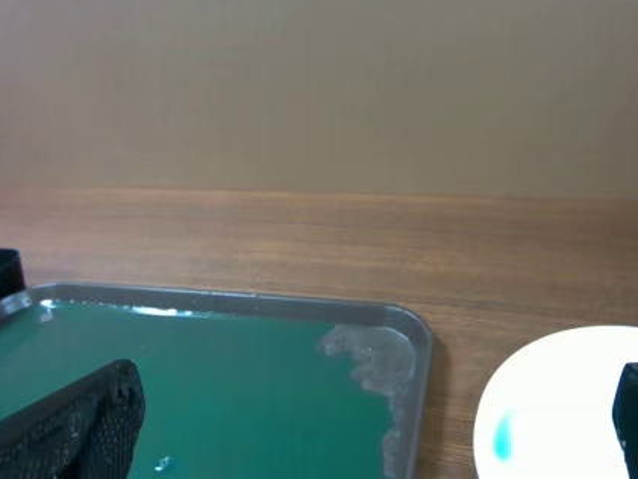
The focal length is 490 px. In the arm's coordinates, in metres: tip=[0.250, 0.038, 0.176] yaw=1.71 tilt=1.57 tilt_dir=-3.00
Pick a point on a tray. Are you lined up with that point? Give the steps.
Tray: pixel (202, 373)
Spot straight below the gripper: below the picture
Error right in the picture ≈ -0.146 m
Error up in the picture ≈ 0.204 m
Picture right, in the arm's axes = (cos(yaw), sin(yaw)) = (cos(1.71), sin(1.71)) = (-0.139, 0.990)
Picture up, in the arm's axes = (-sin(yaw), cos(yaw)) = (-0.990, -0.139)
Move = error right · picture right + error up · picture up = -0.146 · (-0.139, 0.990) + 0.204 · (-0.990, -0.139) = (-0.182, -0.173) m
New position = tip + move = (0.250, 0.038) + (-0.182, -0.173) = (0.068, -0.135) m
Distance to move = √((-0.182)² + (-0.173)²) = 0.251 m
Lined up (within 0.02 m)? 0.251 ≥ 0.02, so no
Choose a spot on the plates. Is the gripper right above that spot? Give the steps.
Plates: pixel (566, 402)
Spot straight below the gripper: below the picture
Error right in the picture ≈ 0.105 m
Error up in the picture ≈ 0.157 m
Picture right, in the arm's axes = (cos(yaw), sin(yaw)) = (cos(1.71), sin(1.71)) = (-0.139, 0.990)
Picture up, in the arm's axes = (-sin(yaw), cos(yaw)) = (-0.990, -0.139)
Move = error right · picture right + error up · picture up = 0.105 · (-0.139, 0.990) + 0.157 · (-0.990, -0.139) = (-0.170, 0.082) m
New position = tip + move = (0.250, 0.038) + (-0.170, 0.082) = (0.080, 0.120) m
Distance to move = √((-0.170)² + 0.082²) = 0.189 m
Lined up (within 0.02 m)? 0.189 ≥ 0.02, so no
